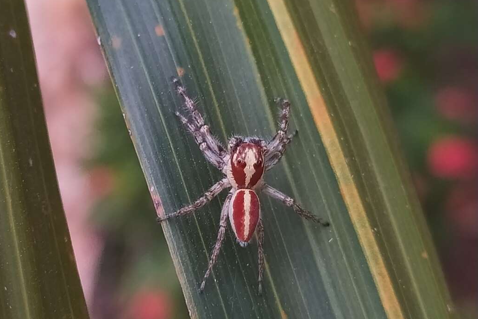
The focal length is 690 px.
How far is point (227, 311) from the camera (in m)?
0.059
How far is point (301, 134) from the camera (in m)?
0.062
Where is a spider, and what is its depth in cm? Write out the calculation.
Location: (238, 179)
Edge pixels: (178, 78), (261, 291)
Apparent size = sqrt((261 - 178)^2 + (291 - 78)^2) = 229 px
True size ≈ 2.2 cm
Distance from the camera = focal length * true size / apparent size = 690 * 2.2 / 229 = 6.6 cm
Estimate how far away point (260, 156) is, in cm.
6.8
